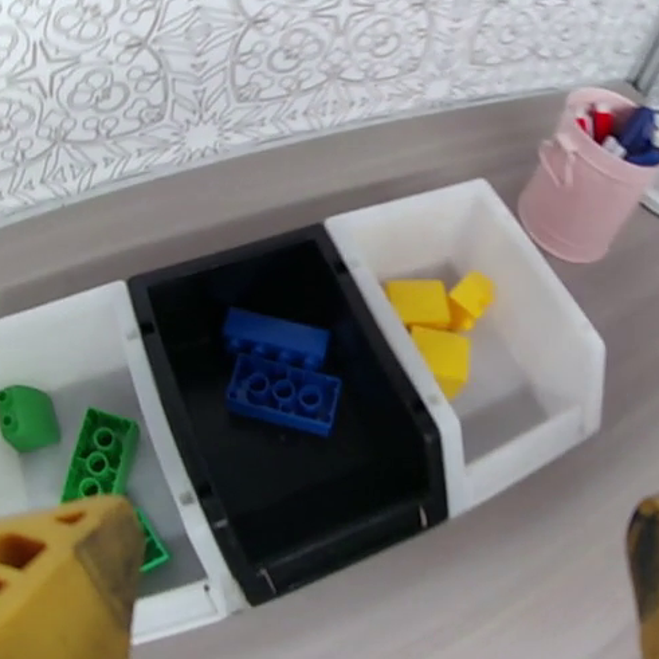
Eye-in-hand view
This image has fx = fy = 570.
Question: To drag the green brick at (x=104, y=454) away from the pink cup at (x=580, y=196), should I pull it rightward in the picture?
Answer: no

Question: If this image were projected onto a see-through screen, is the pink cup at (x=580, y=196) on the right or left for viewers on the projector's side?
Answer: right

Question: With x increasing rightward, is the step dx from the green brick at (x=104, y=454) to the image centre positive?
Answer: yes

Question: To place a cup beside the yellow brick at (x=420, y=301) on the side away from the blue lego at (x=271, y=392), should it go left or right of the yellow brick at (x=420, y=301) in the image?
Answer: right

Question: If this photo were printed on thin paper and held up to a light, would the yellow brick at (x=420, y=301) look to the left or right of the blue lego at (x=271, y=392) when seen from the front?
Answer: right

